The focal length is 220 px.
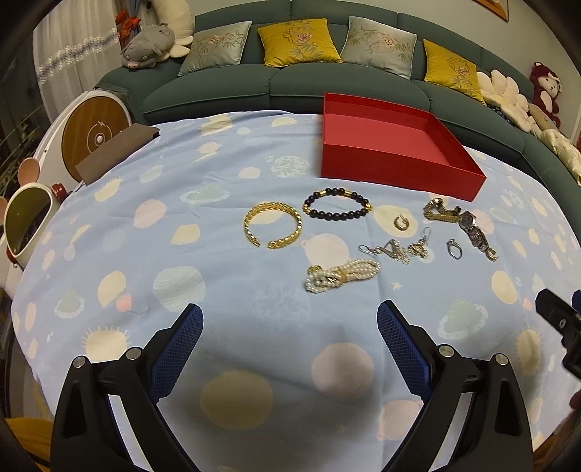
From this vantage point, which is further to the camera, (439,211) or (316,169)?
(316,169)

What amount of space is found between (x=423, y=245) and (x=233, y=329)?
20.3 centimetres

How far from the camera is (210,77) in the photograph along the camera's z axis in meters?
0.815

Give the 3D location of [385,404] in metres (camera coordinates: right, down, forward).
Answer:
(0.069, 0.117, 0.123)

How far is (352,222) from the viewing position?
0.230 m

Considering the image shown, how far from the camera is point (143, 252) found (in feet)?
0.683

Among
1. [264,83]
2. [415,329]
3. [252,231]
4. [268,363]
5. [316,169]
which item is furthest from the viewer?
[264,83]

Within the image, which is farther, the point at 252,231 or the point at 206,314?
the point at 252,231

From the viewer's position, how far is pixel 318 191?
0.845ft

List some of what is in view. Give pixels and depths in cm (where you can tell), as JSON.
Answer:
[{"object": "silver ring", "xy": [454, 248]}, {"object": "empty red box", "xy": [395, 145], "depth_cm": 33.7}, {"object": "pearl bracelet", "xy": [341, 274]}, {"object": "gold cuff", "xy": [273, 229], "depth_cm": 22.6}, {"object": "dark bead bracelet", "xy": [337, 208]}, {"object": "small gold ring", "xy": [401, 223]}]

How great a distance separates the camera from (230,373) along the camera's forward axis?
0.142 meters

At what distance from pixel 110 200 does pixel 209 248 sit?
23.0 cm

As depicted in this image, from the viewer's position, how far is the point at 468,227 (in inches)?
8.60

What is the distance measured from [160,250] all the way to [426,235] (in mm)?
289

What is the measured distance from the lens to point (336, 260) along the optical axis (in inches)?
7.97

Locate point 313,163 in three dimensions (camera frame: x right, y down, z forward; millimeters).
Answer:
(30, -111, 295)

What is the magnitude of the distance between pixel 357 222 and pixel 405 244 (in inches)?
2.18

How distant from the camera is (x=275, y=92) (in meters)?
0.784
